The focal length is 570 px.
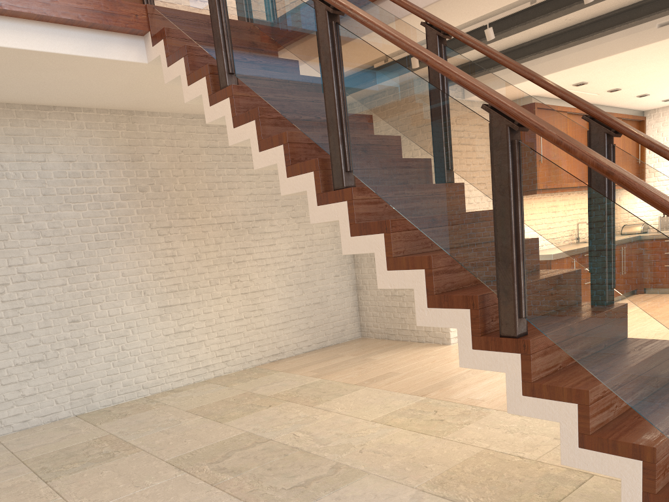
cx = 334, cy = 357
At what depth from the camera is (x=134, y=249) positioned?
5797 mm

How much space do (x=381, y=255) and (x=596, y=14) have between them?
366 cm

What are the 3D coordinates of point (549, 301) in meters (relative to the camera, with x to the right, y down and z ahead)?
(0.90, -0.23, 2.38)

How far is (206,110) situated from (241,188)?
2694mm

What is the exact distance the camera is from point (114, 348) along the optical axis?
575 cm

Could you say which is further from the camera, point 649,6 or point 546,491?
point 649,6

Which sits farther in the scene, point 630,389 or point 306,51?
point 306,51

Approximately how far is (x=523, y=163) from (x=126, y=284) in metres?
4.49

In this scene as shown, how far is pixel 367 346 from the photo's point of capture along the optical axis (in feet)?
24.2

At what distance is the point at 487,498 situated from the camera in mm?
3018

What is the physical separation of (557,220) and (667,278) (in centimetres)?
47

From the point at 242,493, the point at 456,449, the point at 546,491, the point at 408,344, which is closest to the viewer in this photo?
the point at 546,491

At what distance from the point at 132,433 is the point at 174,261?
211 centimetres

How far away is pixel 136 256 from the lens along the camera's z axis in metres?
5.81

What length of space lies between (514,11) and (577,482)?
10.8ft

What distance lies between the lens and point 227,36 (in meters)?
3.60

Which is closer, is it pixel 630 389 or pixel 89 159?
pixel 630 389

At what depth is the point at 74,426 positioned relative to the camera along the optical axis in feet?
17.1

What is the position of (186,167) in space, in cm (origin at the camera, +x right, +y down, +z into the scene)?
(-158, -203, 609)

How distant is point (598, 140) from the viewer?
2.90m

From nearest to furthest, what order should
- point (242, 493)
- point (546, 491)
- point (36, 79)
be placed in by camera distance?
point (546, 491) → point (242, 493) → point (36, 79)

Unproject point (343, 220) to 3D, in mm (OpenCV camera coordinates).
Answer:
(48, -747, 3116)

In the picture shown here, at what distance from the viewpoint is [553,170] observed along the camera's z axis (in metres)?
2.24
